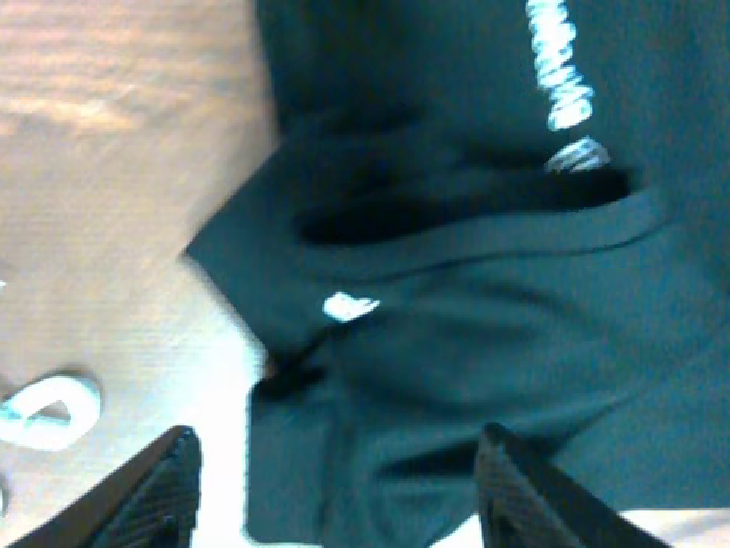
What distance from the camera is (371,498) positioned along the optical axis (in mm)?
199

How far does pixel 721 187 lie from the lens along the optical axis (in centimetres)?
23.1

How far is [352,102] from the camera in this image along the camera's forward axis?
0.221 metres

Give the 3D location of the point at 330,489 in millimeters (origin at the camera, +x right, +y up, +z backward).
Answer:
(-14, -88, -200)

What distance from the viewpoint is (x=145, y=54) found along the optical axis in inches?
8.54

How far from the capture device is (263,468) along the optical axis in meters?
0.202

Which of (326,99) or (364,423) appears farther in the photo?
(326,99)

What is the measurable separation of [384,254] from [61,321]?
0.151m

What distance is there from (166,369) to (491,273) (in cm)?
15.0

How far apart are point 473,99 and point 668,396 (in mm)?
157

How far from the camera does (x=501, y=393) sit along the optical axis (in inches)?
8.10

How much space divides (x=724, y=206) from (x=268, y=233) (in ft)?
0.665

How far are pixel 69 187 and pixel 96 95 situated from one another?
1.74 inches

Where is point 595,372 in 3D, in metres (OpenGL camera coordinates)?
(0.096, -0.041, -0.213)

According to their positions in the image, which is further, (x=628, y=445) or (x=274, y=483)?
(x=628, y=445)

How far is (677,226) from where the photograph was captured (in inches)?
8.77

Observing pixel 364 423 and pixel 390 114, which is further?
pixel 390 114

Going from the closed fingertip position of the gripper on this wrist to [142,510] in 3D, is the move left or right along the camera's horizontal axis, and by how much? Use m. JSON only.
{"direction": "left", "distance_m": 0.024}

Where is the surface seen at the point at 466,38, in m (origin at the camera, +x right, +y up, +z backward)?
(0.044, 0.104, -0.221)

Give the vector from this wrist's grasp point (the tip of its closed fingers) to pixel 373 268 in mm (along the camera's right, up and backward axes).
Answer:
(11, 36, -110)

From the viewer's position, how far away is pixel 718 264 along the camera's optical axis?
228mm

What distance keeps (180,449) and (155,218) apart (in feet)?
0.519

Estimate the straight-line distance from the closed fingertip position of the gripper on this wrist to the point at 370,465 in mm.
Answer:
112

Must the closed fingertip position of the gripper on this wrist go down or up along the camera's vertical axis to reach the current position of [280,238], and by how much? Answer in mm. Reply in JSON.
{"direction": "up", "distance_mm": 49}

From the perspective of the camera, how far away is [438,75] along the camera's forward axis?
0.727 feet
